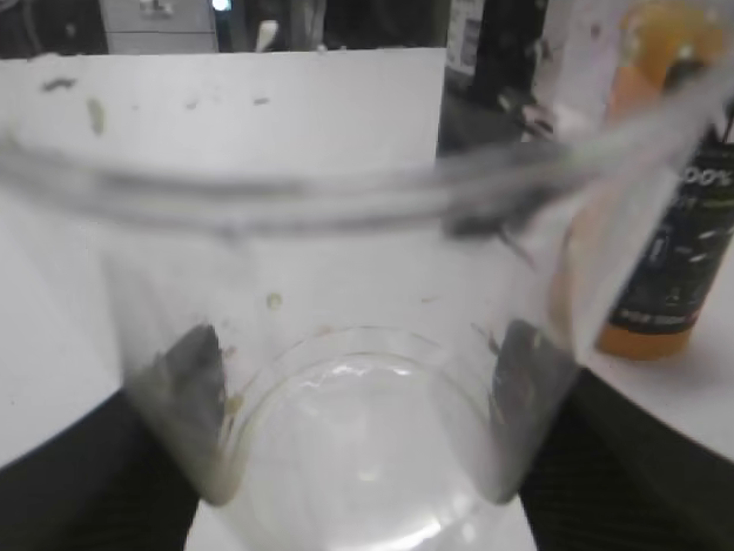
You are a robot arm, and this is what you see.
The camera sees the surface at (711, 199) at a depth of 0.212 meters.
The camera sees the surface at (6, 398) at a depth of 0.223 meters.
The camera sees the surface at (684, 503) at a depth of 0.064 meters.
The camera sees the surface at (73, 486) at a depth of 0.067 meters.
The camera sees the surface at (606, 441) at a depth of 0.080 meters.
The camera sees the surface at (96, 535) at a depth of 0.062 meters.
